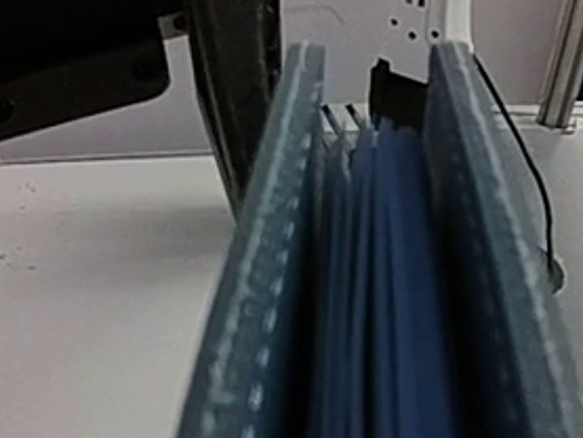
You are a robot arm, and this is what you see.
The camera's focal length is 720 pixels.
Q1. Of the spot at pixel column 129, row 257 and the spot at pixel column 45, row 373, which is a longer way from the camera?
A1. the spot at pixel column 129, row 257

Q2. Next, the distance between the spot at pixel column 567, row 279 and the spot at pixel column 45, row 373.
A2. about 42.7 cm

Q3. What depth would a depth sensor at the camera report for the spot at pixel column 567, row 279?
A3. about 58.4 cm

